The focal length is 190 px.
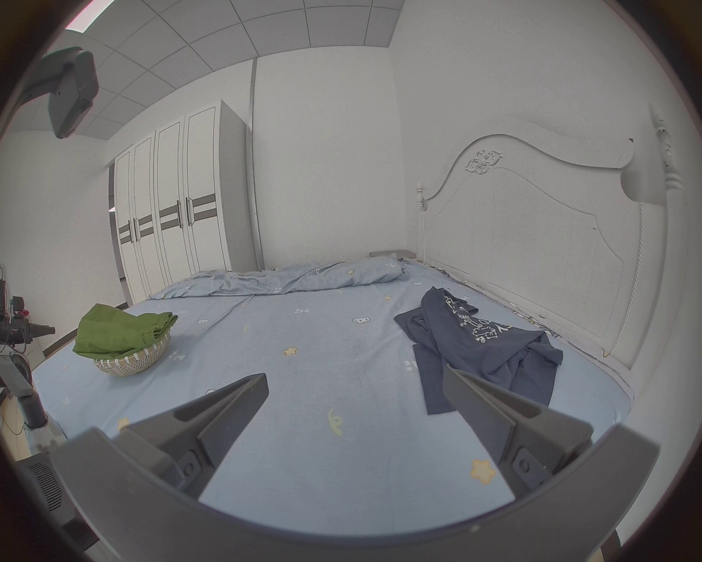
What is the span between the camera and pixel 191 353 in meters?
0.414

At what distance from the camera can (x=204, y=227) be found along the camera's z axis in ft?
4.290

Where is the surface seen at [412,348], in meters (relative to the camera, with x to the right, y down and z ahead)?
(0.151, 0.159, 0.428)

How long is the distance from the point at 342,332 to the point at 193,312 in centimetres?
70.9

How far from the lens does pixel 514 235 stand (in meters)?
0.529

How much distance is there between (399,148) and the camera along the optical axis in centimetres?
165.9

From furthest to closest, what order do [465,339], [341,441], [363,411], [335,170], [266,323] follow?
[335,170]
[266,323]
[465,339]
[363,411]
[341,441]

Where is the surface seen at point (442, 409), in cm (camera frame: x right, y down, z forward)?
(15.1, 20.6, 25.4)

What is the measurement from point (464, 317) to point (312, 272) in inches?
29.35

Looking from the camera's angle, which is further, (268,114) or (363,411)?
(268,114)

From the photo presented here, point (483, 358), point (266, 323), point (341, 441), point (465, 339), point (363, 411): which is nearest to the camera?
point (341, 441)

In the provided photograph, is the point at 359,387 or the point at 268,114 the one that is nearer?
the point at 359,387

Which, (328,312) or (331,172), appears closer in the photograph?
(328,312)

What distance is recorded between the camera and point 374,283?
0.942 metres

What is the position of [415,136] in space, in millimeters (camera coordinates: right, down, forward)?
(541, -1190, 1265)

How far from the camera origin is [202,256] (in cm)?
137.4

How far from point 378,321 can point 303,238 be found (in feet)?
5.034

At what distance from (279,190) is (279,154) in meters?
0.370

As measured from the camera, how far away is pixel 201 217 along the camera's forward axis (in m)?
1.282

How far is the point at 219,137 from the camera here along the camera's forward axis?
1114 mm

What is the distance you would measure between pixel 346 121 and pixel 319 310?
1.932 metres

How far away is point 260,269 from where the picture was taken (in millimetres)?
1930

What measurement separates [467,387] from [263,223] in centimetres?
209.9
